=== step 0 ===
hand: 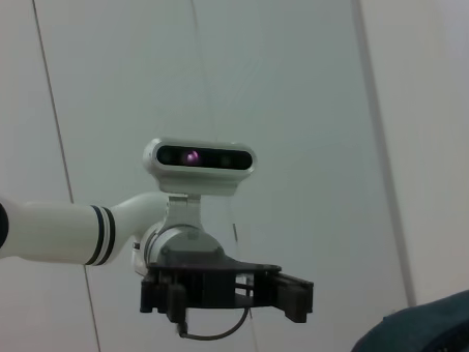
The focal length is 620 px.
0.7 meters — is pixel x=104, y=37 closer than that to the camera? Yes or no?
No.

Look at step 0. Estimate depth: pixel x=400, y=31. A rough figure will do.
1.1 meters.

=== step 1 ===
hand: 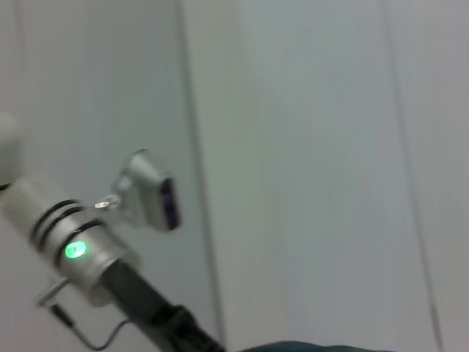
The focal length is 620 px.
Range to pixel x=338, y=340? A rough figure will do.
0.9 meters.

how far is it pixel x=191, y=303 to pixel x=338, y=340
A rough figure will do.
0.6 meters.

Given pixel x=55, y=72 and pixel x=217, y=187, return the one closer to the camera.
Pixel x=217, y=187.

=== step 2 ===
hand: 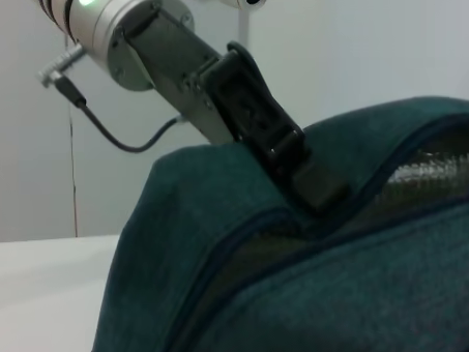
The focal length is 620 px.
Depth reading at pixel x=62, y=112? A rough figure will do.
1.4 meters.

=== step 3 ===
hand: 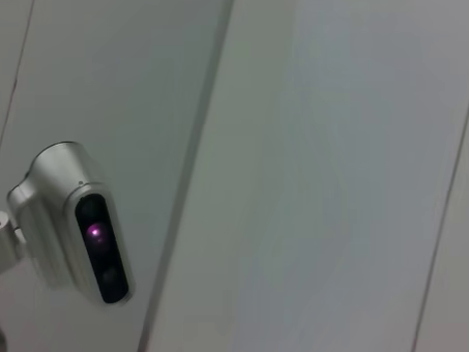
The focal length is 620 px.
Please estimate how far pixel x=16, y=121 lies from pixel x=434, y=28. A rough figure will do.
0.9 meters.

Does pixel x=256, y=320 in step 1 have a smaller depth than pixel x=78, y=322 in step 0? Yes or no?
Yes.

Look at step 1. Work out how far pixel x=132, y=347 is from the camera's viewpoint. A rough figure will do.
1.4 meters.

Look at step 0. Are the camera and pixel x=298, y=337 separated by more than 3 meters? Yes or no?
No.

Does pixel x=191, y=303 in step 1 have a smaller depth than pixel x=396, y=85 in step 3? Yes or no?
No.

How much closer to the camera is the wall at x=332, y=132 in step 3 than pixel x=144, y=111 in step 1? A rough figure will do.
0.8 meters.

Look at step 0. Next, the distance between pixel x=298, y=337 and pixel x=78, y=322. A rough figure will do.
0.5 meters.

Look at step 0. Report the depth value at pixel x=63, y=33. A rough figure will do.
1.5 meters.

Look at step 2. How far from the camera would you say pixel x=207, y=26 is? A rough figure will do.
1.3 meters.

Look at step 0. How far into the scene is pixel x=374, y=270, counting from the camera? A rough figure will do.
1.5 meters.

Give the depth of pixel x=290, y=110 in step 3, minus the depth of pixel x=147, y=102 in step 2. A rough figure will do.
-0.7 meters.

